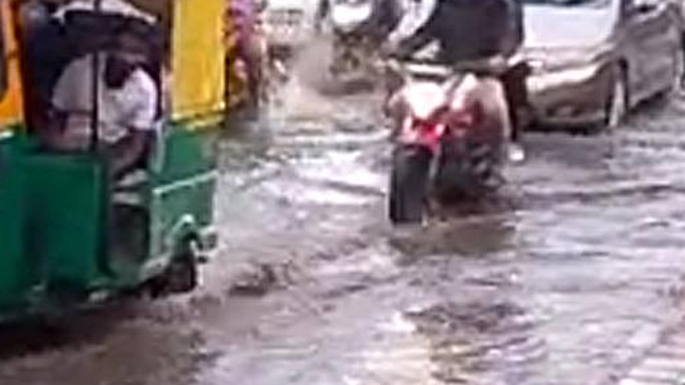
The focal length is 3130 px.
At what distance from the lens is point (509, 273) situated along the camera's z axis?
52.5 ft

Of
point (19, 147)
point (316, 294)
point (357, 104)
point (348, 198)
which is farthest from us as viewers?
point (357, 104)

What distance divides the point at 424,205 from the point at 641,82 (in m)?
5.85

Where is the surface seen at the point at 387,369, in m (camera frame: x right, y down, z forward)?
(0.19, 0.76, 13.46)

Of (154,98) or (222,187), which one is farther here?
(222,187)

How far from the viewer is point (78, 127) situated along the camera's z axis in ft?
43.7

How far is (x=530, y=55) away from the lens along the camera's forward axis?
848 inches

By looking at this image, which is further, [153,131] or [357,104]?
[357,104]

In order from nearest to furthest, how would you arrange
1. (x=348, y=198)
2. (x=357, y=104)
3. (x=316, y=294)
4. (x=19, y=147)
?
1. (x=19, y=147)
2. (x=316, y=294)
3. (x=348, y=198)
4. (x=357, y=104)

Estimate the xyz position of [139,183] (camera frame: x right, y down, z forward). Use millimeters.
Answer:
(-895, -39, 13825)

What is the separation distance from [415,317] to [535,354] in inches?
42.2

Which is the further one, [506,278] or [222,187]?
[222,187]

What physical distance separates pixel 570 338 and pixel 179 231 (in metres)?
1.90

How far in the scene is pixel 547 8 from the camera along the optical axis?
22577 mm

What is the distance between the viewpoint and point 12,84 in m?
13.0

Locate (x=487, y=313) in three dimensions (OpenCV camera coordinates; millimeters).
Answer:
(683, 571, 14815)

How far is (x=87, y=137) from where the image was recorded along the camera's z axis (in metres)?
13.3

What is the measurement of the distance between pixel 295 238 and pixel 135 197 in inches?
141

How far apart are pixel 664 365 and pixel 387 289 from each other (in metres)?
2.71

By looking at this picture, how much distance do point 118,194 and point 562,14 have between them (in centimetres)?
927

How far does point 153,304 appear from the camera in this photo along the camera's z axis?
49.0 ft

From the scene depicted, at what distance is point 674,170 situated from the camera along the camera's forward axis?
20.2 metres

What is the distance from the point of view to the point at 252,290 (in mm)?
15549
